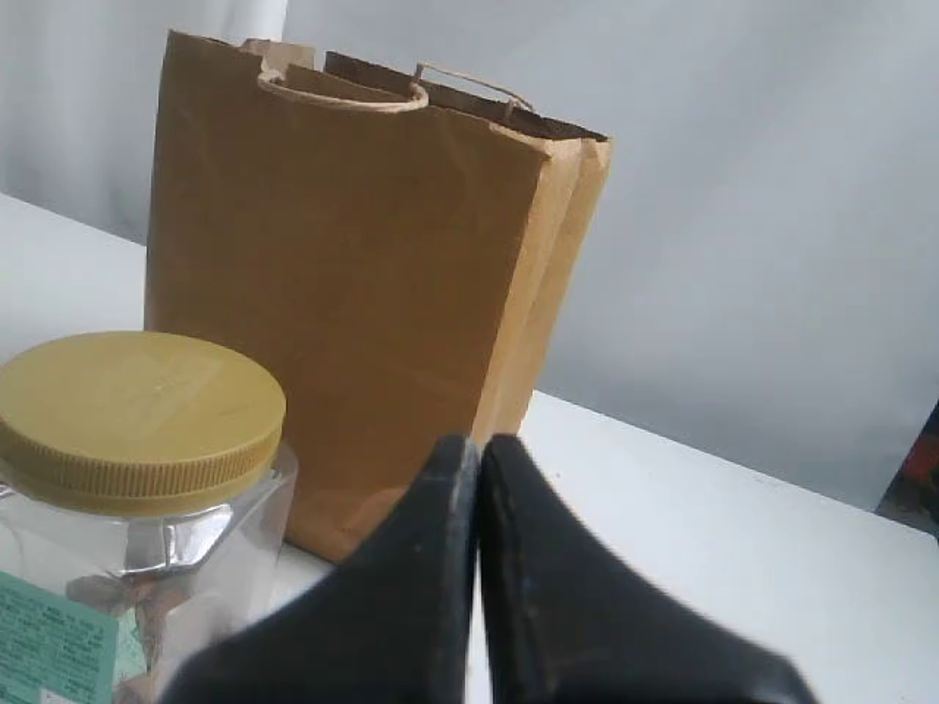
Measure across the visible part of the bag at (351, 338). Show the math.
Real span ≈ 31.2 cm
Endpoints: (319, 554), (393, 70)
Span in pixels = √((393 - 319)² + (554 - 70)²) = 490 px
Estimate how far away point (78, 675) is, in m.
0.240
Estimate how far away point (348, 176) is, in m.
0.354
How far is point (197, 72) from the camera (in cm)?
36.5
